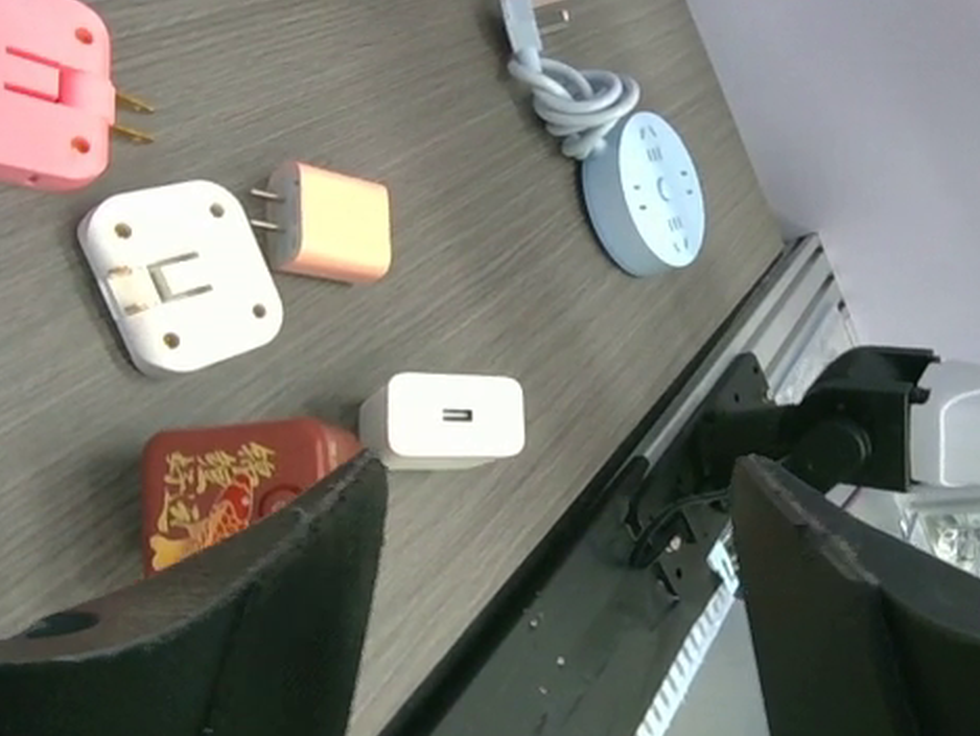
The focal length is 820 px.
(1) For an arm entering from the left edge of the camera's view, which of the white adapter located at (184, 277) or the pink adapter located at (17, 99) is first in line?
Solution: the pink adapter
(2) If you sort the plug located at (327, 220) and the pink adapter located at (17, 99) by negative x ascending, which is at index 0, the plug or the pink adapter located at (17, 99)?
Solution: the plug
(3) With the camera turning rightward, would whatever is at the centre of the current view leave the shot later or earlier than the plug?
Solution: later
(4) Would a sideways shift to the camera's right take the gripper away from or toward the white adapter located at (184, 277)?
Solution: away from
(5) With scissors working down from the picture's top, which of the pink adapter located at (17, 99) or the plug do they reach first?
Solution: the pink adapter
